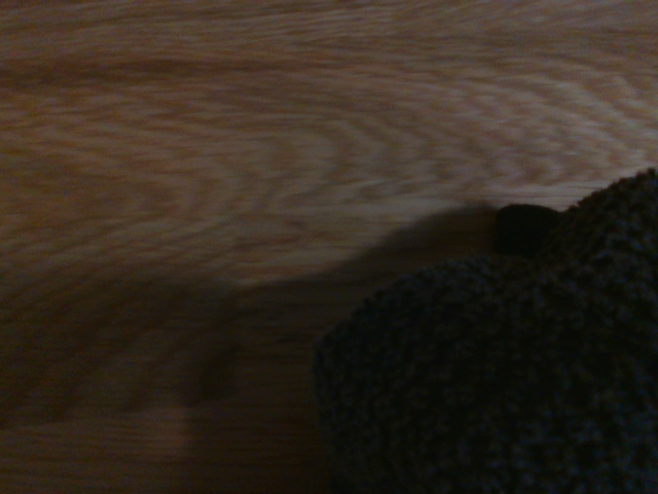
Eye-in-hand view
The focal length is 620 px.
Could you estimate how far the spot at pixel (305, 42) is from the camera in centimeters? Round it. 19 cm
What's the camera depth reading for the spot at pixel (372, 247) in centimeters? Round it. 18 cm
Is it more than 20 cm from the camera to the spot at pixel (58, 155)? No
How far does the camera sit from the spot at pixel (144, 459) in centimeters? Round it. 16 cm
